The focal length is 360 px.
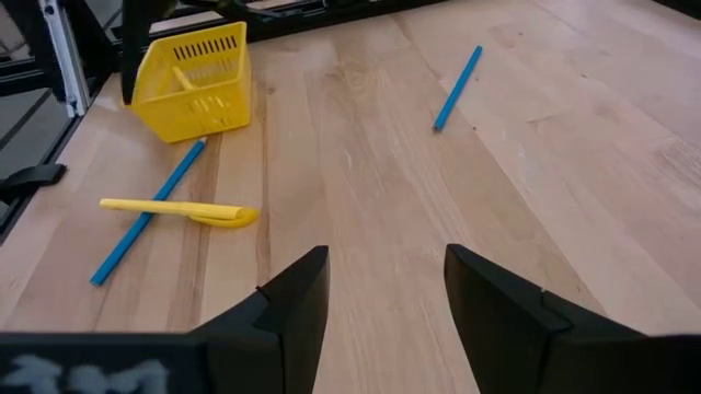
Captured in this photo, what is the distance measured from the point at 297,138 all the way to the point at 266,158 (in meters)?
0.04

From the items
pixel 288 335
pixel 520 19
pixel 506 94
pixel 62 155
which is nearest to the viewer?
pixel 288 335

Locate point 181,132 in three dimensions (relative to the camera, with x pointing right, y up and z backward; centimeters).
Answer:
(-17.0, 6.5, -34.9)

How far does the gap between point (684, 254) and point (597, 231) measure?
0.146ft

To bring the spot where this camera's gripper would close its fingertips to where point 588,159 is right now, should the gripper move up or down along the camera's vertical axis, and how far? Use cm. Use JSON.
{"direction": "up", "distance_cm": 4.9}

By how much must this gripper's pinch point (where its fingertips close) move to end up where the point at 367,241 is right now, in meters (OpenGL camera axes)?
(0.000, -0.012, -0.138)

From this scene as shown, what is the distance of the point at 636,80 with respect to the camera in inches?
12.97

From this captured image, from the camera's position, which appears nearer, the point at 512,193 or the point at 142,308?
the point at 142,308

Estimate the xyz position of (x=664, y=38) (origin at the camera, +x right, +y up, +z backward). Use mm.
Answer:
(330, 169, -371)

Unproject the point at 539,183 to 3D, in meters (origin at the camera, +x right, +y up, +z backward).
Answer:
(0.139, 0.011, -0.261)

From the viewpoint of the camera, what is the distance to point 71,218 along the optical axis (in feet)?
1.00

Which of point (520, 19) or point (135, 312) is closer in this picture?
point (135, 312)

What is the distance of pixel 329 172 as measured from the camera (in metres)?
0.30

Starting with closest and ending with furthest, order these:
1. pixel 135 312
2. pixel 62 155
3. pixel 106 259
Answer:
pixel 135 312
pixel 106 259
pixel 62 155

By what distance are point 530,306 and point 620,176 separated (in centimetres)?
25.3

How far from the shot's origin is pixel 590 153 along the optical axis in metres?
0.27

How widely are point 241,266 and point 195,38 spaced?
0.31m

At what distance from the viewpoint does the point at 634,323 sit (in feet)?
0.61

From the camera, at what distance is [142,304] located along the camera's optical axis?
0.24 meters

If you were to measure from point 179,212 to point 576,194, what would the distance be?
0.30 m

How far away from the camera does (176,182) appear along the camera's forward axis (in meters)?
0.32

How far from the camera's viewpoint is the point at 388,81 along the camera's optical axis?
1.269 feet

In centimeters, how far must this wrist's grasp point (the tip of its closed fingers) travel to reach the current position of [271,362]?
6.0

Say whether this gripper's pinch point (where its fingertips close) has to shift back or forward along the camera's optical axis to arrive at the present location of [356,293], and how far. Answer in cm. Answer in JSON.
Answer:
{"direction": "forward", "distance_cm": 11.2}

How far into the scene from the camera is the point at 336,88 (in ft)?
1.29

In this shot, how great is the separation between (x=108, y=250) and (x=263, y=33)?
0.37 m

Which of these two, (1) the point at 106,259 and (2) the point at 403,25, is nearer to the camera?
(1) the point at 106,259
